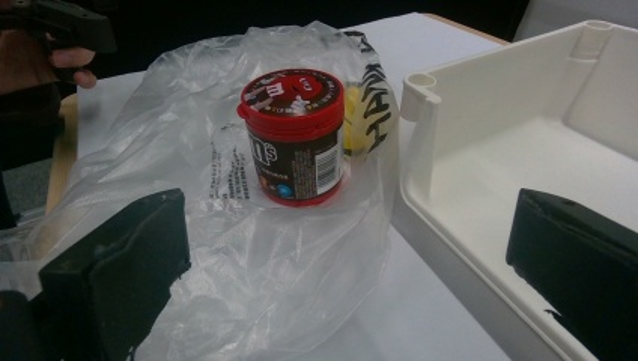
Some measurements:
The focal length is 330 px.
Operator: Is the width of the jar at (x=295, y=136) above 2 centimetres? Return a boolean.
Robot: True
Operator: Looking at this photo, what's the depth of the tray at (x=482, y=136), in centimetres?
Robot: Somewhere near 26.6 centimetres.
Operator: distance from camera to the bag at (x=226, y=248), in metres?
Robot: Approximately 0.169 metres.
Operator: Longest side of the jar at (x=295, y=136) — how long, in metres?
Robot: 0.091 metres, roughly.
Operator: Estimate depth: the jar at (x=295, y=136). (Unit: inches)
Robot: Close to 7.4 inches.
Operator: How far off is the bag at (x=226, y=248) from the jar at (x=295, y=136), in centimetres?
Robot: Best guess: 7.3 centimetres.
